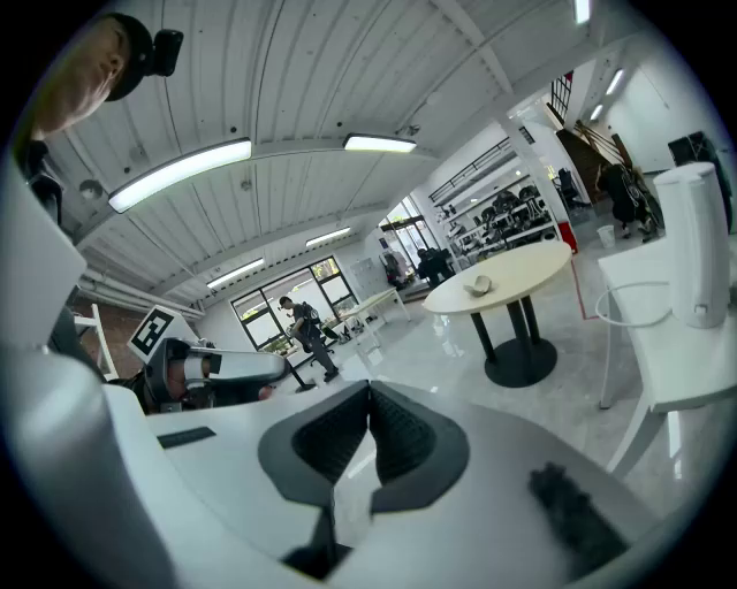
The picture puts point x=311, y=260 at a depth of 5.2 m.
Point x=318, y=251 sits 5.3 m from the camera.
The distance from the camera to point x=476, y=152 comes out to 5.6 m.
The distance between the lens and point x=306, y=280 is 5.2 m.
